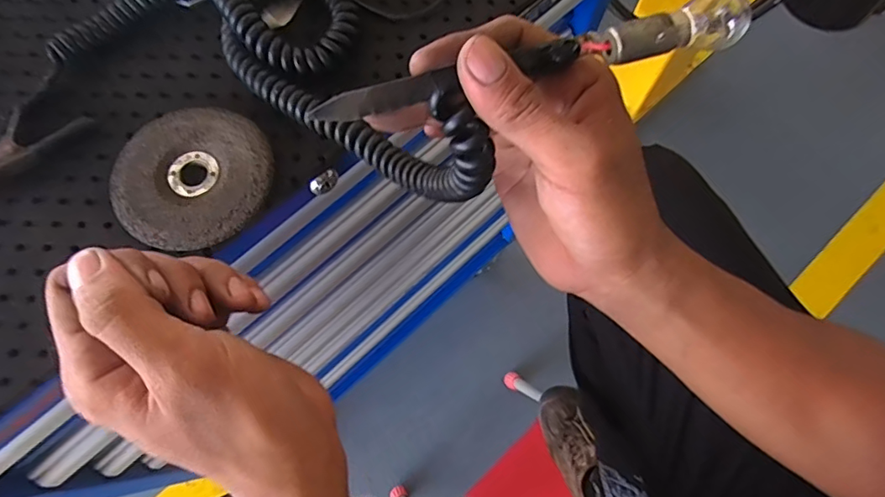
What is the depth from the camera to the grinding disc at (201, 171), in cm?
32.7
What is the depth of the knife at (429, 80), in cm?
21.9
